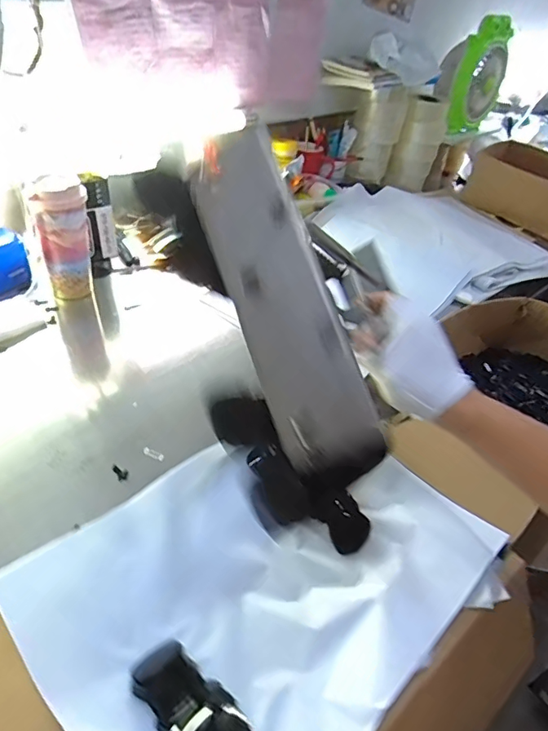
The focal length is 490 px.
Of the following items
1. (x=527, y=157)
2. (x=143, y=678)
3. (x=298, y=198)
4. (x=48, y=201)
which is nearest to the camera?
(x=143, y=678)

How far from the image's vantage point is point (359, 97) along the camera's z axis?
1.239 meters

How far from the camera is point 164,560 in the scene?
0.499 m

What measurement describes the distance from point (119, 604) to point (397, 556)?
0.975 feet

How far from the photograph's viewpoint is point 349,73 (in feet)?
3.697

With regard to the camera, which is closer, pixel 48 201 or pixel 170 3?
pixel 48 201

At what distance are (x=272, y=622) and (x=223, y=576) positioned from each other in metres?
0.066

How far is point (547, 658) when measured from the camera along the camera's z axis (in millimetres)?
1315

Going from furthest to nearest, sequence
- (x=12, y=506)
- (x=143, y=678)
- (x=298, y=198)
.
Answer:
(x=298, y=198), (x=12, y=506), (x=143, y=678)

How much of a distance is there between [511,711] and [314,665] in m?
1.102

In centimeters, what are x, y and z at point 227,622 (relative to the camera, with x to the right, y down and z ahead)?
(-4.7, 25.5, 47.9)

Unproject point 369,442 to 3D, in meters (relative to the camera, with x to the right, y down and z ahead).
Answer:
(0.055, 0.045, 0.282)

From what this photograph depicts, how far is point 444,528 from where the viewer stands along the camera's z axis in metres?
0.568

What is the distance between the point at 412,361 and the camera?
404 millimetres

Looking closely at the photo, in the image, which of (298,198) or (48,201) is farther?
(298,198)

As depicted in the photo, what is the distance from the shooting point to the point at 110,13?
0.821 m

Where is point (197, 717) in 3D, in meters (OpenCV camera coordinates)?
(-0.065, 0.301, 0.411)

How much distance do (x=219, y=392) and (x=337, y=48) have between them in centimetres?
131.9

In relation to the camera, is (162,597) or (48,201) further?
(48,201)

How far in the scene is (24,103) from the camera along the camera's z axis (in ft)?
2.528

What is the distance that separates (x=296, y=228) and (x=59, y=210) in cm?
56.8

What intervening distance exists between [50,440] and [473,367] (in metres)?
0.773

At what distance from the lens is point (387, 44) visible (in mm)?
1106
